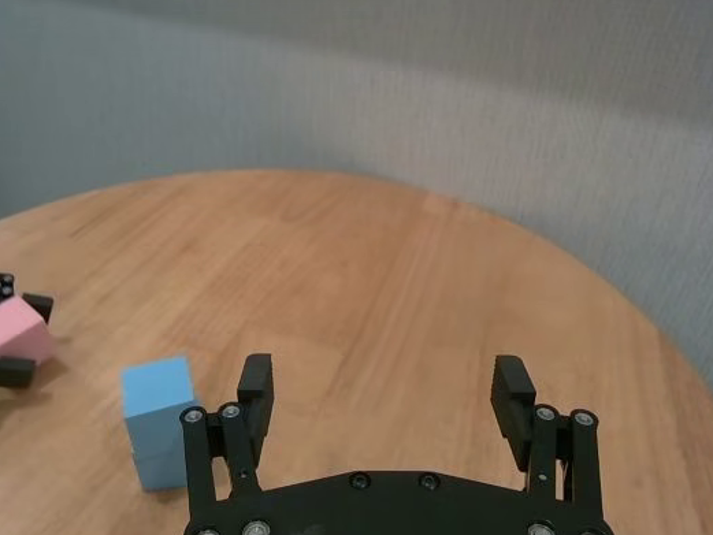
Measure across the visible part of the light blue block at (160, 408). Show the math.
Real size ~ 4.4 cm
Edge pixels: (158, 361), (162, 455)
Size in the image = sqrt((162 - 158)**2 + (455 - 361)**2) = 94 px
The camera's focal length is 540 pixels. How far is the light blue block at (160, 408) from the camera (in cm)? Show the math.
Depth = focal length * real size / size in the image = 540 * 4.4 / 94 = 25.3 cm
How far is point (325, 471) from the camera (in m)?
0.277
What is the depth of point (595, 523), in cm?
10.2
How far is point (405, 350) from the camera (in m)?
0.352
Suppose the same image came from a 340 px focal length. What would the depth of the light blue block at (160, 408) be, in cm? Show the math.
Depth = focal length * real size / size in the image = 340 * 4.4 / 94 = 15.9 cm
